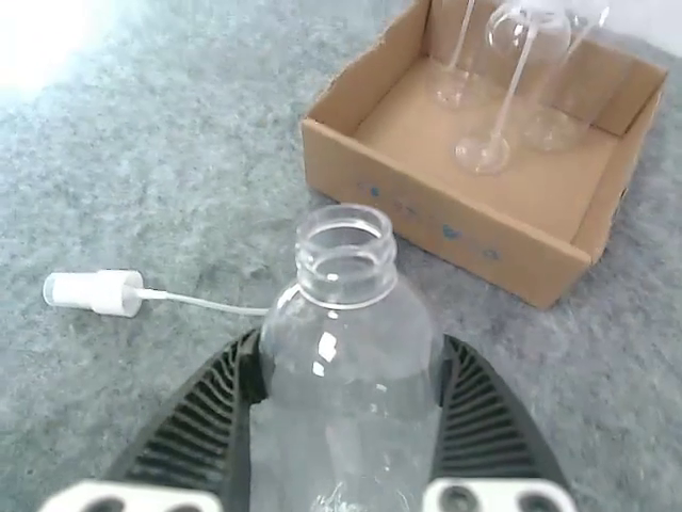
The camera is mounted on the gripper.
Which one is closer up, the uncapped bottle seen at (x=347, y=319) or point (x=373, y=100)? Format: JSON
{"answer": "uncapped bottle seen at (x=347, y=319)"}
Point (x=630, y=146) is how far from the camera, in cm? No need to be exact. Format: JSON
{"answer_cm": 28}
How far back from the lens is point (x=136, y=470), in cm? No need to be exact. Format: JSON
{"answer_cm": 8}
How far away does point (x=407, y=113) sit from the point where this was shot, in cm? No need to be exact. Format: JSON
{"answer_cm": 33}
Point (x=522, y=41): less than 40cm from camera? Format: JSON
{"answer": true}
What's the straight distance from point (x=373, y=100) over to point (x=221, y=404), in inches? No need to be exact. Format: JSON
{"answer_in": 10}
